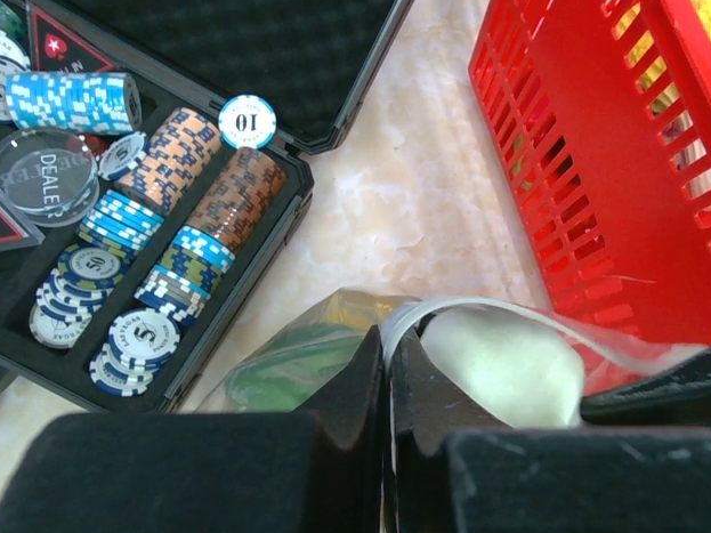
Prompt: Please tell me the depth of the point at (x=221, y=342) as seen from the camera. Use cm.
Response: 36.7

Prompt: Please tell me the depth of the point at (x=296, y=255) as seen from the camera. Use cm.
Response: 39.5

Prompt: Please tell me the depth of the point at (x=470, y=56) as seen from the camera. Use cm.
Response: 47.7

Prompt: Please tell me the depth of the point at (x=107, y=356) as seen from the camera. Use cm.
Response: 30.8

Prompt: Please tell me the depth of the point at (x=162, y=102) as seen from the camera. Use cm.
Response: 35.8

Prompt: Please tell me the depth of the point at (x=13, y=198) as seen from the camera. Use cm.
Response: 31.2

